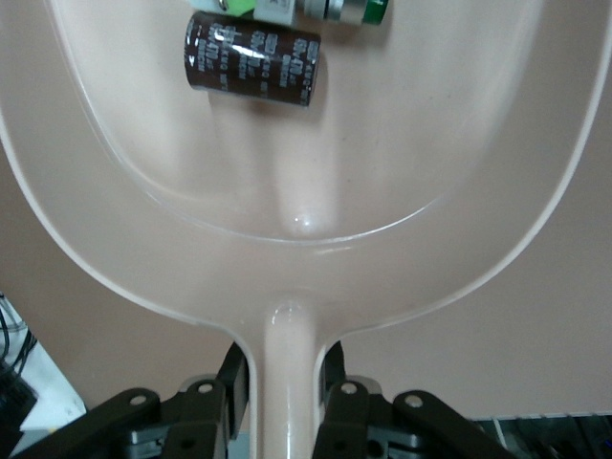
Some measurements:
For the point at (173, 229) versus the dark block seen at (251, 59), the deeper object is the point at (173, 229).
The point at (352, 355) lies at roughly 0.512m from the camera.
Measured from the camera, the dustpan seen at (316, 191) is 0.187m away.
